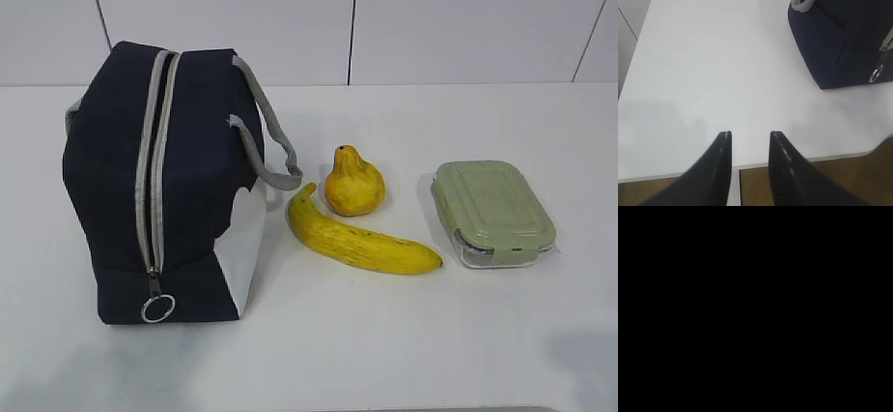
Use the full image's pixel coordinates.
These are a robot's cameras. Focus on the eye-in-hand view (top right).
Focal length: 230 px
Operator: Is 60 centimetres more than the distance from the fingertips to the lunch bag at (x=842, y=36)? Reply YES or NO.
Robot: YES
